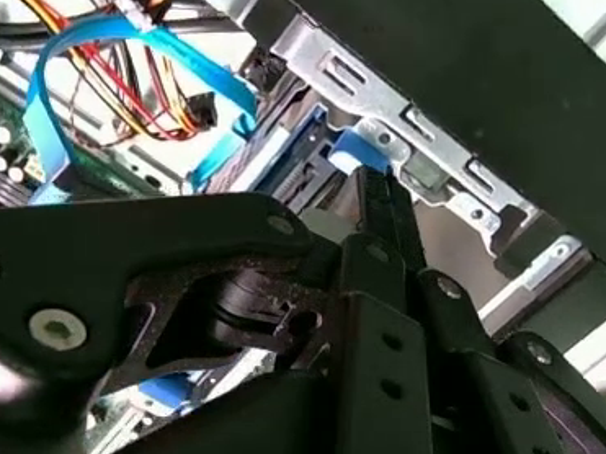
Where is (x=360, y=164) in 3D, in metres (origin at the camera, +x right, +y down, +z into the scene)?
(0.016, -0.017, 0.177)

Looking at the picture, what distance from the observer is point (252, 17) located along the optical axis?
156mm

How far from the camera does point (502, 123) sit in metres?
0.159

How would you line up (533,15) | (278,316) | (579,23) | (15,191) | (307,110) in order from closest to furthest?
1. (278,316)
2. (533,15)
3. (307,110)
4. (579,23)
5. (15,191)

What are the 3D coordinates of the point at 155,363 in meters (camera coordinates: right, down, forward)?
(-0.024, 0.022, 0.104)

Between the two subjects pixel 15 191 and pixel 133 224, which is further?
pixel 15 191

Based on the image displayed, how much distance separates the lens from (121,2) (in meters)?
0.155

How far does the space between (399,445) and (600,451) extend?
48 millimetres

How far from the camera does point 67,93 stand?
336 millimetres

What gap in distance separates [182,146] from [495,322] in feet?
0.678

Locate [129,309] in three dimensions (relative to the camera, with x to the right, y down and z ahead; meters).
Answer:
(-0.026, 0.012, 0.097)

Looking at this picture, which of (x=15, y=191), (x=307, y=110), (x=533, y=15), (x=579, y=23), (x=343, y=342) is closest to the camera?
(x=343, y=342)

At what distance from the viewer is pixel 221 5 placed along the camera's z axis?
0.155m

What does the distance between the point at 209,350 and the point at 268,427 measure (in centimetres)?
3.4

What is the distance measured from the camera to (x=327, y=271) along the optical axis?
0.119 meters

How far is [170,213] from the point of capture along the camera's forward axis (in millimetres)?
102

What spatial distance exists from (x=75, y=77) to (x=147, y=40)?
13.6 cm

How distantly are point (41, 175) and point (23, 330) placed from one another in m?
0.288

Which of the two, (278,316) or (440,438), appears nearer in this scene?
(440,438)

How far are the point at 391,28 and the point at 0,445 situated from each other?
11.9 centimetres

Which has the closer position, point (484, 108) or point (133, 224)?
point (133, 224)

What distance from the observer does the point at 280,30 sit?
0.157 m

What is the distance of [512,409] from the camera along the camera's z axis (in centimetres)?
8.9
